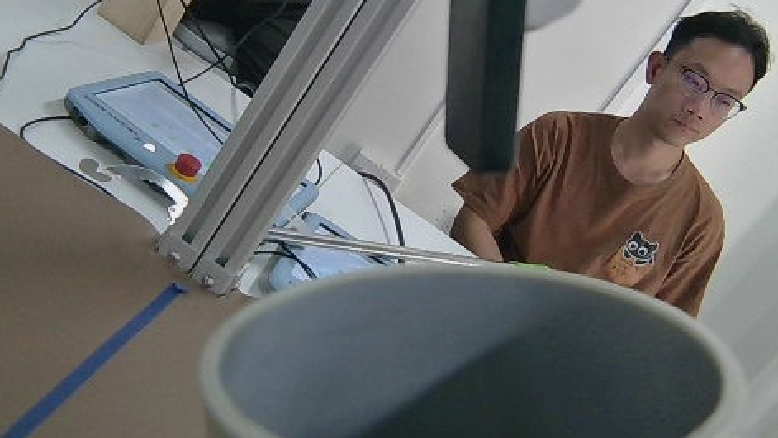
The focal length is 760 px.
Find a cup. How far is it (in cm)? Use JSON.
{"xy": [410, 410], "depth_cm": 15.8}
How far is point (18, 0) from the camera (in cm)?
110.9
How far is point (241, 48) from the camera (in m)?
1.557
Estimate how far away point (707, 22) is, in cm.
137.5
